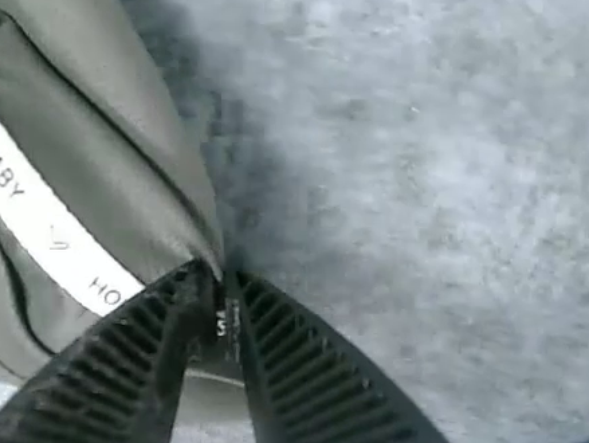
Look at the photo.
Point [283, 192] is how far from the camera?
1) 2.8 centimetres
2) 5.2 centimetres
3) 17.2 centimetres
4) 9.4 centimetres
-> 3
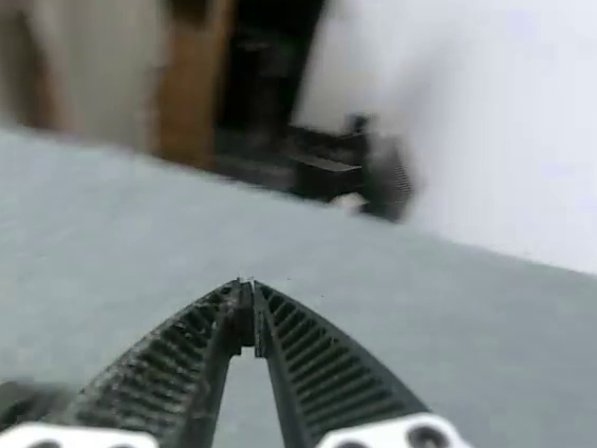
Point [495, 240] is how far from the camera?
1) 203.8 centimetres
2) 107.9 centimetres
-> 2
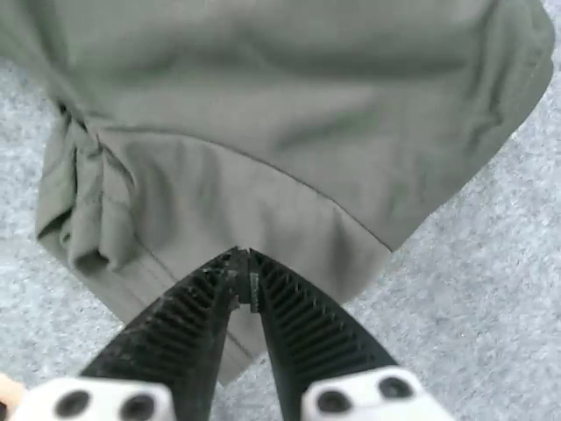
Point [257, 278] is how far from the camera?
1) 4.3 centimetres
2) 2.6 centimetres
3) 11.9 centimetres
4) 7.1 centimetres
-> 3
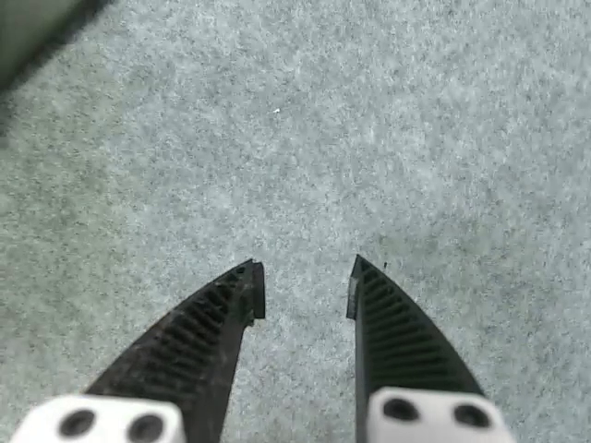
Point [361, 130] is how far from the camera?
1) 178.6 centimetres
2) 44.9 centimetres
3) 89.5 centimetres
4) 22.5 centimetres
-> 4
